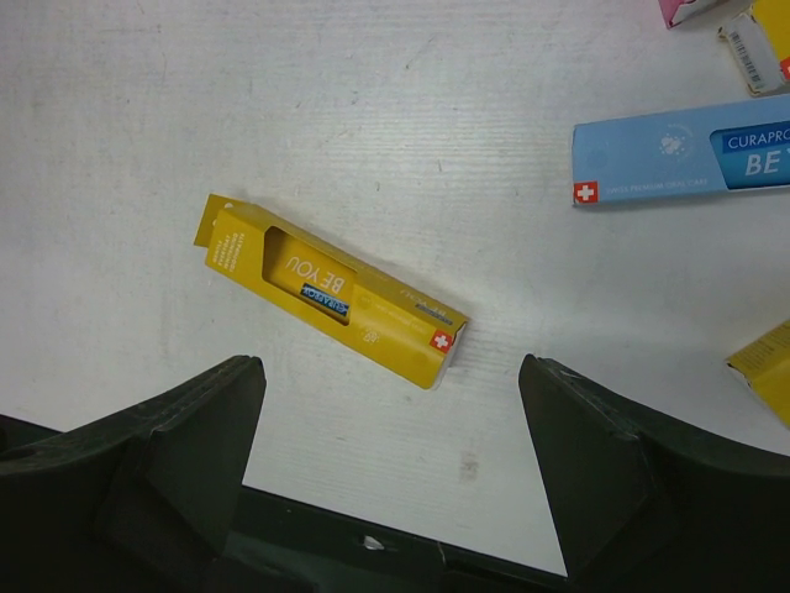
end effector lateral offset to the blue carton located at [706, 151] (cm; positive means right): 13.7
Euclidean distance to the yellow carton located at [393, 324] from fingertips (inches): 4.5
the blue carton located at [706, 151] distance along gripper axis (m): 0.097
